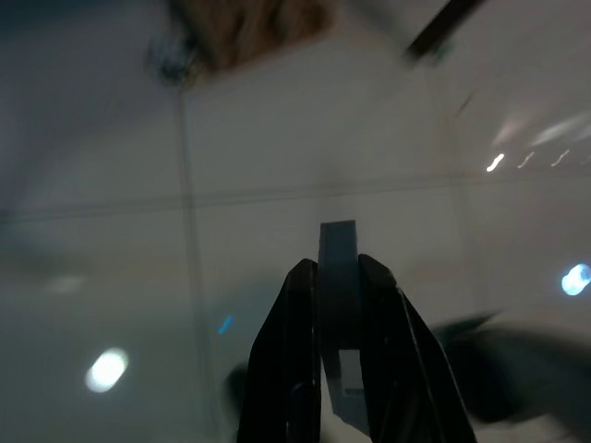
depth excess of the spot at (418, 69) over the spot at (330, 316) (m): 0.859
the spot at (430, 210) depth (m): 0.907
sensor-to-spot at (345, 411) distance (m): 0.106
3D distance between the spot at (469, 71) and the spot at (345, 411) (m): 1.079
